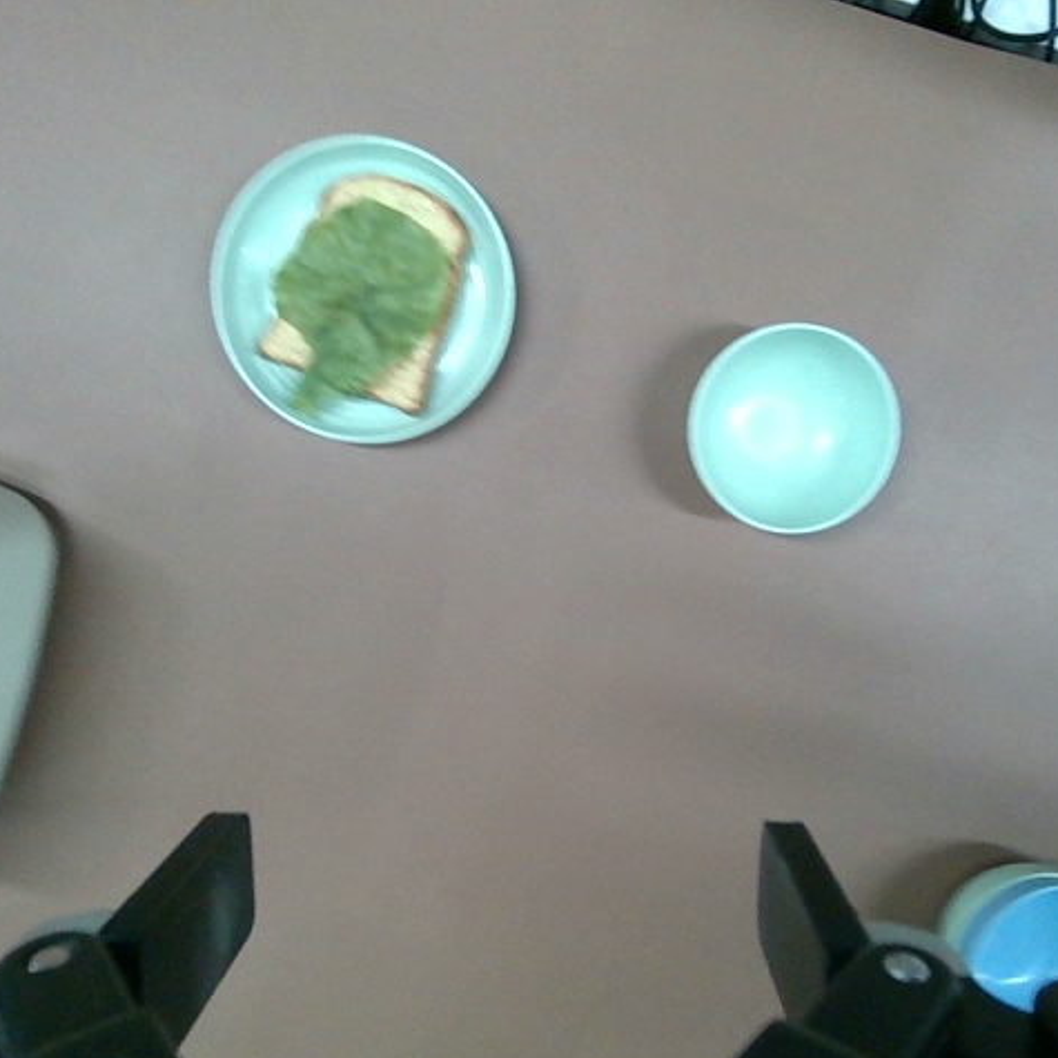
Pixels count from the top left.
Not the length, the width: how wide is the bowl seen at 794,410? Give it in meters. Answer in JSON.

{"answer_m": 0.138}

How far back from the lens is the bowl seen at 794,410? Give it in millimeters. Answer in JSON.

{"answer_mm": 599}

